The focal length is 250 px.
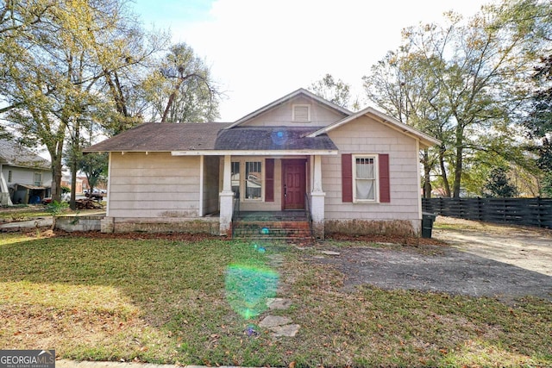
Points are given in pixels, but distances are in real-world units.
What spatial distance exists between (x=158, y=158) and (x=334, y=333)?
8366mm

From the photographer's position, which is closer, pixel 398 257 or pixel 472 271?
pixel 472 271

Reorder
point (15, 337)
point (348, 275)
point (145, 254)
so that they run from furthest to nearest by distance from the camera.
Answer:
point (145, 254)
point (348, 275)
point (15, 337)

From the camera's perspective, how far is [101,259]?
586 cm

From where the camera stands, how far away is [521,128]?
14000 mm

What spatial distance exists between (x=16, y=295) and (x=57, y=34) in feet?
30.9

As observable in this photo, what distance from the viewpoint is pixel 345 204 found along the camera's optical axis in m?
8.92

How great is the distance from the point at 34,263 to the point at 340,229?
27.8 ft

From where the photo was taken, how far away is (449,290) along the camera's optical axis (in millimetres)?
4258

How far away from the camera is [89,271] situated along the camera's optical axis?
507 centimetres

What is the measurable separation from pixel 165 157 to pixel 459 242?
1090 centimetres

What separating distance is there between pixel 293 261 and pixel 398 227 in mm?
4926

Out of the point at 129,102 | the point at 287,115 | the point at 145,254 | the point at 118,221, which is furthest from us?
the point at 129,102

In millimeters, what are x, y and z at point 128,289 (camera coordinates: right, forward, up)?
(-2488, 4129, -1770)

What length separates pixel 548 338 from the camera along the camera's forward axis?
9.34ft

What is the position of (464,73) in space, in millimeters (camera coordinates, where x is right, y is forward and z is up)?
(11949, 15562, 7000)

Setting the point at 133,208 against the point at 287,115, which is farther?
the point at 287,115

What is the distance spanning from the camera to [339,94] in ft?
77.4

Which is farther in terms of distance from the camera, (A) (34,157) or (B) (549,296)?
(A) (34,157)

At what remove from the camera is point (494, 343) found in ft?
8.98

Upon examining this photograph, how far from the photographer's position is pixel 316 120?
1063 cm

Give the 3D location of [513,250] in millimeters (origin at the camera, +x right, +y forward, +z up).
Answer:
(7174, 7410, -2005)

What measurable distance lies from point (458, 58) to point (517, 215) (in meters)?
10.3
